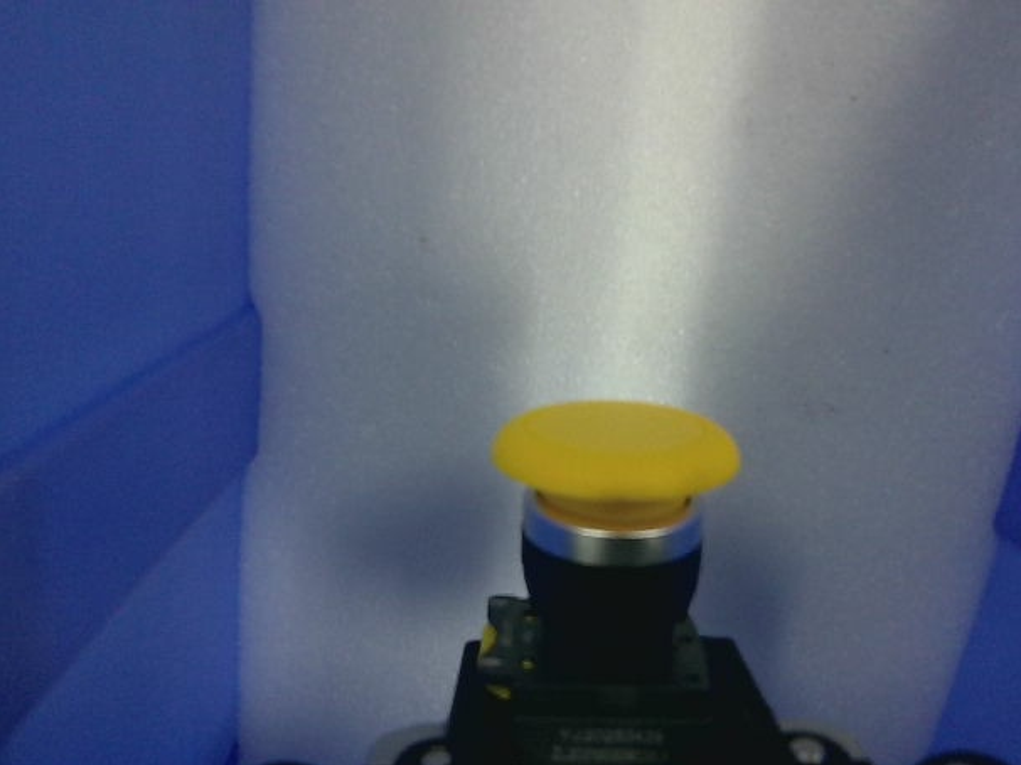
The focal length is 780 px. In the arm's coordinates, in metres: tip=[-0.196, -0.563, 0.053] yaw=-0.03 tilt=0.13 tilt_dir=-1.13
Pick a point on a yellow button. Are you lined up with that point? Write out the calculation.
Yellow button: at (625, 454)
Where the gripper would land: (598, 686)
Offset right in the picture ≈ 0.004 m
Offset up in the picture ≈ 0.052 m
Picture right, in the arm's axes = (cos(yaw), sin(yaw)) = (cos(-0.03), sin(-0.03)) = (1.000, -0.030)
Picture up, in the arm's axes = (-sin(yaw), cos(yaw)) = (0.030, 1.000)
Move = offset right × picture right + offset up × picture up = 0.004 × (1.000, -0.030) + 0.052 × (0.030, 1.000) = (0.006, 0.052) m
Target = tip + move = (-0.196, -0.563) + (0.006, 0.052) = (-0.190, -0.511) m
Length of the move = √(0.006² + 0.052²) = 0.052 m
Lined up (within 0.02 m)? 0.052 ≥ 0.02, so no
